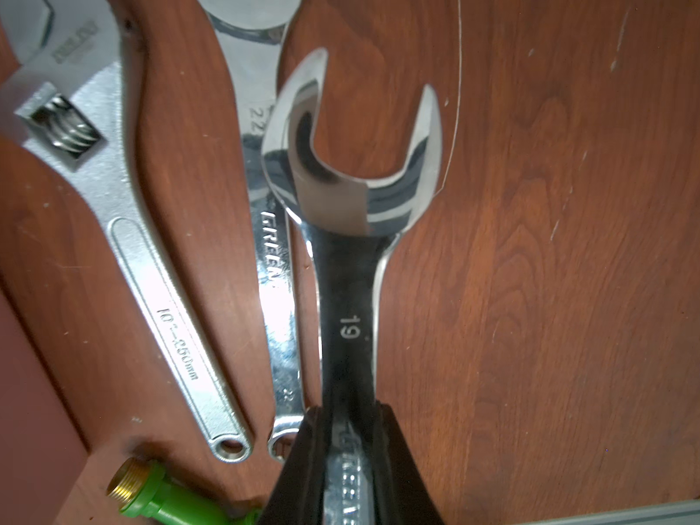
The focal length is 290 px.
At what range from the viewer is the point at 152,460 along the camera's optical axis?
0.19 metres

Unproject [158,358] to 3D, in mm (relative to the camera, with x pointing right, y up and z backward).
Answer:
(-107, -50, -166)

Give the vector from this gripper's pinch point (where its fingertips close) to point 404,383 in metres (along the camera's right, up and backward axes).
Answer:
(0.033, -0.022, -0.091)

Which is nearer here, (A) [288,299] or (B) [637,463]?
(A) [288,299]

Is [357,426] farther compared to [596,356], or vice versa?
[596,356]

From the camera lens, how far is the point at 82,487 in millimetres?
198

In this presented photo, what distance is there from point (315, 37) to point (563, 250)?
6.28 inches

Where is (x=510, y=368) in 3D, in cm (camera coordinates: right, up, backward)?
(10.4, -6.4, -19.0)

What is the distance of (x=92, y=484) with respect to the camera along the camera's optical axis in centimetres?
19.8

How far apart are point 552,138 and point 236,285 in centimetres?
17.0

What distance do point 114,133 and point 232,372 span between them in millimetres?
124

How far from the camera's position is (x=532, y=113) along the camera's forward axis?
0.440ft

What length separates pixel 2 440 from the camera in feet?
0.45

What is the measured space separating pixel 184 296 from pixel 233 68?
100mm

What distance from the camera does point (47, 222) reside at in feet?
0.44

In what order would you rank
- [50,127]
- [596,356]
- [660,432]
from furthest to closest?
[660,432] → [596,356] → [50,127]

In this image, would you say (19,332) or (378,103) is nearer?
(378,103)

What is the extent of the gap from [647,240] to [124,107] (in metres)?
0.26

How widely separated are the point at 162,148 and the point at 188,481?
203 mm

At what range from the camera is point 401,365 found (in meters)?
0.18

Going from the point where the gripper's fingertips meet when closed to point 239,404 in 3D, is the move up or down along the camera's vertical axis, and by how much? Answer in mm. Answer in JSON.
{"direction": "down", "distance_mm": 31}

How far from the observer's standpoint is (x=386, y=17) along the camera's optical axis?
0.12 meters

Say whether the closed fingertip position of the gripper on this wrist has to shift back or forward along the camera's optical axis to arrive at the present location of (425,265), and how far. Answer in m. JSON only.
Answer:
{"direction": "forward", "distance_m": 0.061}

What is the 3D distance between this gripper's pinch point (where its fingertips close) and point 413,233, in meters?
0.09

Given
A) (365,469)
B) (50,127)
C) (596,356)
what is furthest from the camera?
(596,356)

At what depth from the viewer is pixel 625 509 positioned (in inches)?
10.72

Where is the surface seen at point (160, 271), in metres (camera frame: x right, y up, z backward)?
(-0.089, -0.004, -0.139)
